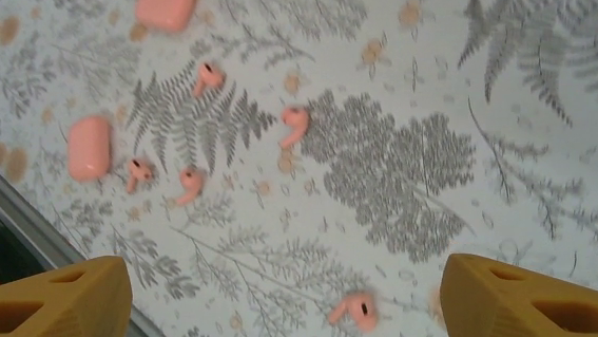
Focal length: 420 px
Prompt: Drag the pink rounded charging case @ 89,135 horizontally toward the nearest side edge of the frame. Which of its sides is at the back, left or right?
Response: Right

Prompt: Was the camera aimed too far right to have the pink rounded charging case @ 89,135 centred?
Response: Yes

